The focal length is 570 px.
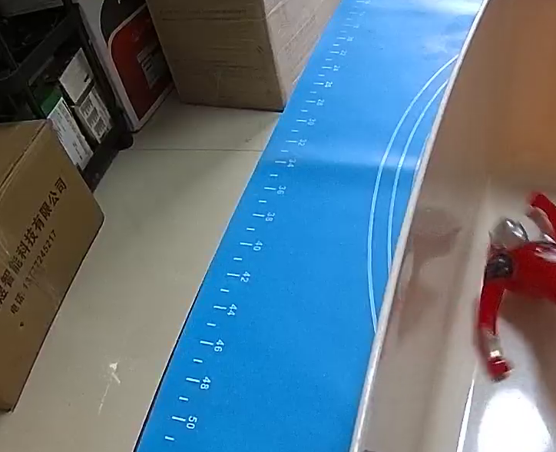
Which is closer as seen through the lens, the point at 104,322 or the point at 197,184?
the point at 104,322

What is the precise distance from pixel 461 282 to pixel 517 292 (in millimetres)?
27

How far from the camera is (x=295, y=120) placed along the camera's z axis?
35.7cm

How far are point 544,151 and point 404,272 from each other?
0.603 ft

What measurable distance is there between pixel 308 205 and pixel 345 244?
0.034m

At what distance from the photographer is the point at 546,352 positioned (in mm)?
224

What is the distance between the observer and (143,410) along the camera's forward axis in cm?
73.4

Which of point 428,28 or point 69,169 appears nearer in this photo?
point 428,28

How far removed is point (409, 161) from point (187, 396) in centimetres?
17.4

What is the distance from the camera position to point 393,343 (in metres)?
0.127

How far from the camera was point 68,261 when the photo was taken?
35.19 inches

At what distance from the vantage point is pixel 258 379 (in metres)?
0.248

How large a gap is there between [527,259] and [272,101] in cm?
88.4

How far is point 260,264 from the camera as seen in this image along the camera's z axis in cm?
28.9

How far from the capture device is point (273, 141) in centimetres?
34.7

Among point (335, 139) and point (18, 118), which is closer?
point (335, 139)

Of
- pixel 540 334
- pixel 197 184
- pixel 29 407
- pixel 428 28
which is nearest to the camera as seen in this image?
pixel 540 334

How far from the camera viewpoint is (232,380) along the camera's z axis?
25.0 centimetres

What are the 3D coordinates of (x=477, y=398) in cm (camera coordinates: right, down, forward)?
(8.1, 7.0, 21.8)

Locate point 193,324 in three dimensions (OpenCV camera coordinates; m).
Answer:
(-0.041, 0.046, 0.273)

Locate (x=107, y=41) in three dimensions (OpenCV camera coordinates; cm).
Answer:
(-31.7, -34.3, 98.8)

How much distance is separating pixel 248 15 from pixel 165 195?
1.106 ft

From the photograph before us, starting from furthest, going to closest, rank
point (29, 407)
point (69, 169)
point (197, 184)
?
point (197, 184), point (69, 169), point (29, 407)
